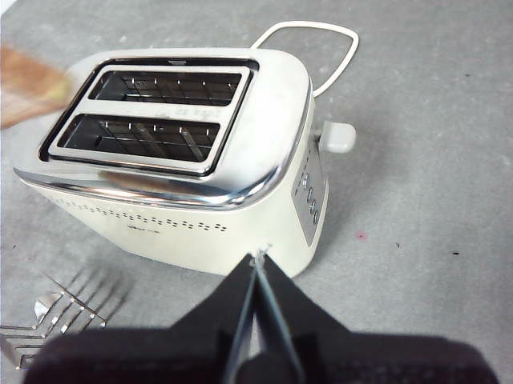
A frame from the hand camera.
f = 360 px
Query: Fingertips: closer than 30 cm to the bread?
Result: yes
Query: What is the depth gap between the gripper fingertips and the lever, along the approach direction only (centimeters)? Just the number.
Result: 18.8
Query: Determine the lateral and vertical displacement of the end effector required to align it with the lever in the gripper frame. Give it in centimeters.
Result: right: 6.4 / up: 0.4
